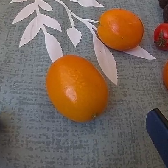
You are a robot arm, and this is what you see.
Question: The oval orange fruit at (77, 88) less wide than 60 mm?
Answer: Yes.

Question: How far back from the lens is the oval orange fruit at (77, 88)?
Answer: About 103 mm.

